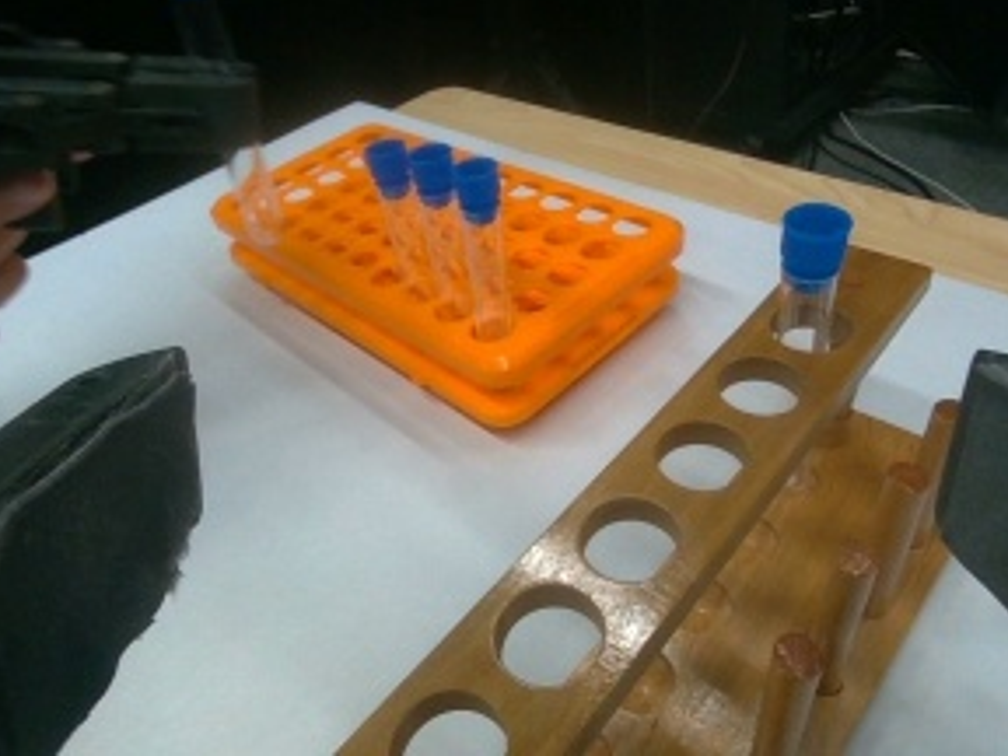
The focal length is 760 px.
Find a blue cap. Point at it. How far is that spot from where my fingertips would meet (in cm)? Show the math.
Where the fingertips would meet: pixel (548, 379), depth ≈ 11.2 cm
Blue cap: pixel (817, 222), depth ≈ 18.9 cm
Ahead = object depth - fingertip depth = 18.9 - 11.2 = 7.7 cm
Right of the fingertips ≈ 7.3 cm
Down from the fingertips ≈ -3.5 cm
Distance = sqrt(ahead^2 + right^2 + down^2) = sqrt(7.7^2 + 7.3^2 + (-3.5)^2) = 11.2 cm
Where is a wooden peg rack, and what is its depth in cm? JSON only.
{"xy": [750, 638], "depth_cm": 22.2}
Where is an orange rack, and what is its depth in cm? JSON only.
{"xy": [589, 243], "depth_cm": 33.9}
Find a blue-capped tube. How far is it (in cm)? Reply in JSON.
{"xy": [477, 173], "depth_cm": 25.4}
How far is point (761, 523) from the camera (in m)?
0.251
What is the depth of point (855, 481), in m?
0.258
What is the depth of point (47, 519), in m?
0.061
